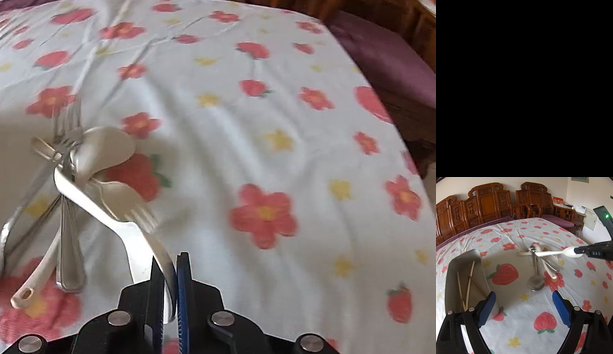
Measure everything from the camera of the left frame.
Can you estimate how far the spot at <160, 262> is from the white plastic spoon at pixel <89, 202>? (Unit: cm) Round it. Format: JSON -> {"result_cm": 7}
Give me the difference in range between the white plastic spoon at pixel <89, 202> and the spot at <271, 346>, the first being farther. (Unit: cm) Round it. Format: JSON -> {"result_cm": 8}
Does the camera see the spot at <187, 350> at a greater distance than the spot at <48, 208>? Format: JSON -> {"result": false}
